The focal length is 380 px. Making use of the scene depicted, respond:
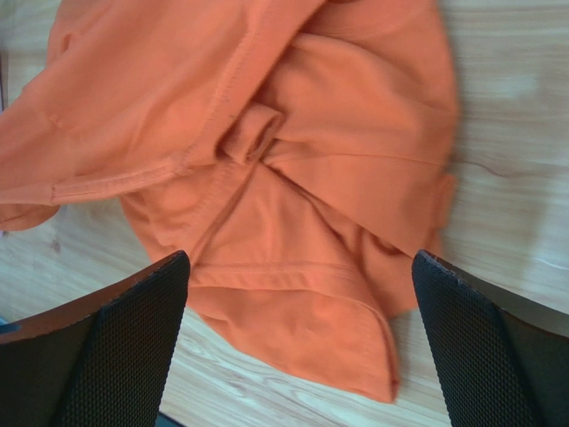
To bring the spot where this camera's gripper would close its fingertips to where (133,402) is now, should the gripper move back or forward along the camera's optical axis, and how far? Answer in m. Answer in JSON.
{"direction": "back", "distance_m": 0.045}

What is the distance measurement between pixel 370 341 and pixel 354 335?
1.1 cm

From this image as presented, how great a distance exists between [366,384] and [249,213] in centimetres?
13.2

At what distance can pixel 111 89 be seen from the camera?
0.303 meters

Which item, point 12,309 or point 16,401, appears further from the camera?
point 12,309

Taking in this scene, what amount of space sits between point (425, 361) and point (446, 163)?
0.387 feet

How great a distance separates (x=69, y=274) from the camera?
408mm

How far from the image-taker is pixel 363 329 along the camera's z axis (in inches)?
9.02

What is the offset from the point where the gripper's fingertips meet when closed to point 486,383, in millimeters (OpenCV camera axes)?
(42, 25, -60)

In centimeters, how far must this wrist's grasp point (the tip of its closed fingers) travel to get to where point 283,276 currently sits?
11.7

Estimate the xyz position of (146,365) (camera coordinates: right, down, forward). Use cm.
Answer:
(-4.0, 4.4, 11.3)

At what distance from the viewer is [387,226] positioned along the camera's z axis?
211 millimetres

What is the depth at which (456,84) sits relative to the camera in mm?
203

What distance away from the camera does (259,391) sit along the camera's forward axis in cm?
29.1

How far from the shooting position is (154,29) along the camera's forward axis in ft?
0.953

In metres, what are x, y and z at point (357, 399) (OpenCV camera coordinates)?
(0.048, 0.123, 0.250)

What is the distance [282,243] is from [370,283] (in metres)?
0.066

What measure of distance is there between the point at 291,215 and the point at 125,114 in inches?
5.97

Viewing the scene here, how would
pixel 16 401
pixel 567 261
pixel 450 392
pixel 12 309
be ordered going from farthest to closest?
pixel 12 309, pixel 567 261, pixel 450 392, pixel 16 401

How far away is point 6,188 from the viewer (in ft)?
1.047

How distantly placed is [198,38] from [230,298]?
0.188m

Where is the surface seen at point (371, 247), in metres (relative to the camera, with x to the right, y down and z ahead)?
(0.052, 0.020, 0.224)

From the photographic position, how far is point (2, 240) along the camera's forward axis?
474mm

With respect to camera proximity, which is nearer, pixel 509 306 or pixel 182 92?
pixel 509 306

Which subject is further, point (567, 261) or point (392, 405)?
point (392, 405)

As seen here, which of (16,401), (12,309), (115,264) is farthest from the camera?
(12,309)

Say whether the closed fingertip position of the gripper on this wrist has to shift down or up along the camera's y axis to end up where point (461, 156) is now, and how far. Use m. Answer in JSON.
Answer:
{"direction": "up", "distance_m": 0.048}
